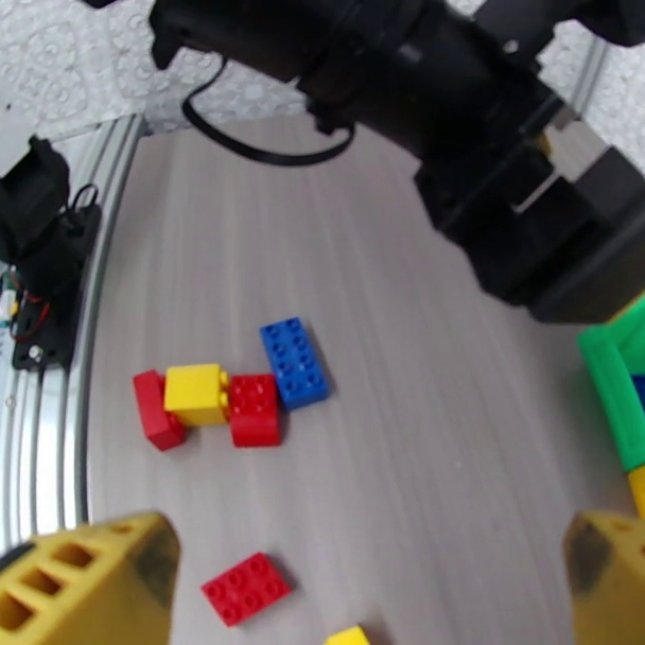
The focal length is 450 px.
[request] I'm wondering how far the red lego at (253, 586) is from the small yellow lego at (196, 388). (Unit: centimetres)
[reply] 13.3 cm
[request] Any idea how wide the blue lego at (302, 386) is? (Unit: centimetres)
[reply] 3.1 cm
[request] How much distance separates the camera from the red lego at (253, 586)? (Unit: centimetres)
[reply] 22.1 cm
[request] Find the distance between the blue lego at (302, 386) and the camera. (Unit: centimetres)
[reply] 29.8 cm
